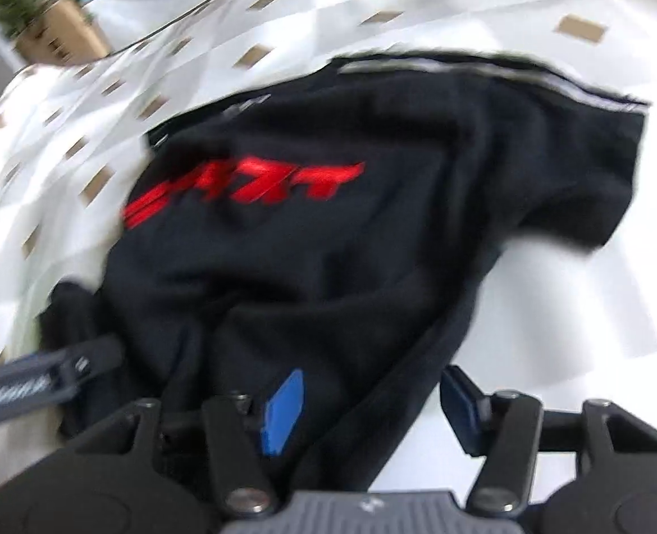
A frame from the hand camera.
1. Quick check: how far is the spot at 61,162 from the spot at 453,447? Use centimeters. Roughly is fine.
About 68 centimeters.
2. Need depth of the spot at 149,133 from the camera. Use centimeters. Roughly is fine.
It's roughly 36 centimeters from the lens.
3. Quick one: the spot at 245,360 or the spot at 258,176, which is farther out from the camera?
That would be the spot at 258,176.
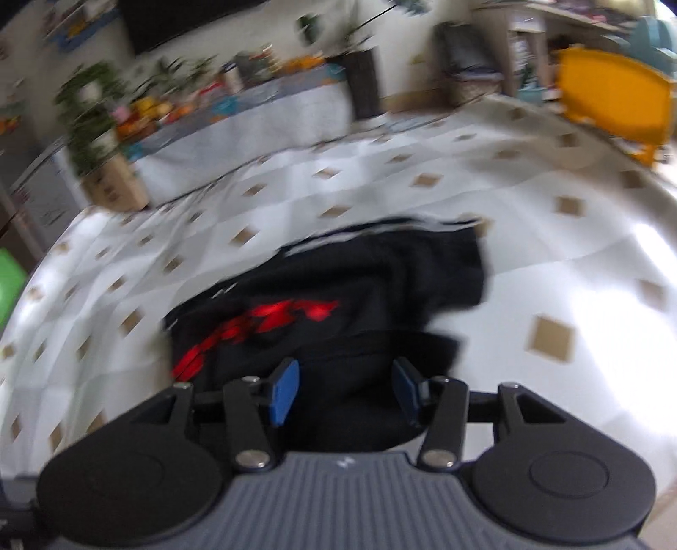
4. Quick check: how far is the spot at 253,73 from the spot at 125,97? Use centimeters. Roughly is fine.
About 82 centimeters.
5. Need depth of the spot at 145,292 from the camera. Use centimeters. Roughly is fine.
It's roughly 48 centimeters from the lens.
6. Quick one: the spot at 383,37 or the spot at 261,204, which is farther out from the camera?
That would be the spot at 383,37.
